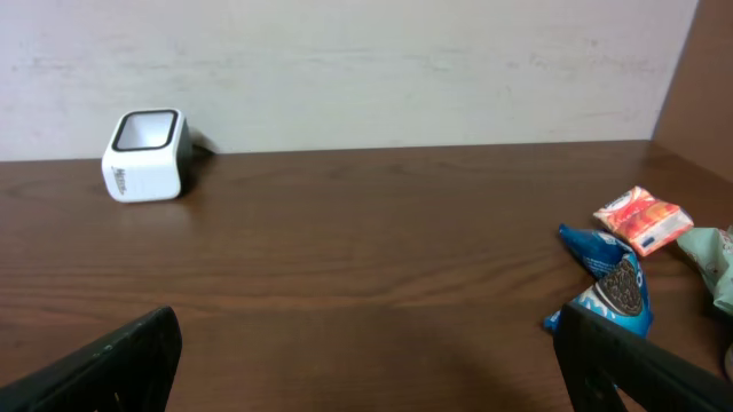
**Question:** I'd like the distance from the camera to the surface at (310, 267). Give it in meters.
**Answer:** 0.364 m

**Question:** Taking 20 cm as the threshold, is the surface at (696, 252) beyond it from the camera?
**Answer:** yes

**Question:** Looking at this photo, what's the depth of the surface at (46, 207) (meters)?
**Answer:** 0.465 m

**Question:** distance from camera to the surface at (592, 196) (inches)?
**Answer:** 18.8 in

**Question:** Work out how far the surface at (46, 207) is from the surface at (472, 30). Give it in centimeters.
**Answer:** 61.8 cm

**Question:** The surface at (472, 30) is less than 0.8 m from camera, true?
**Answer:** yes

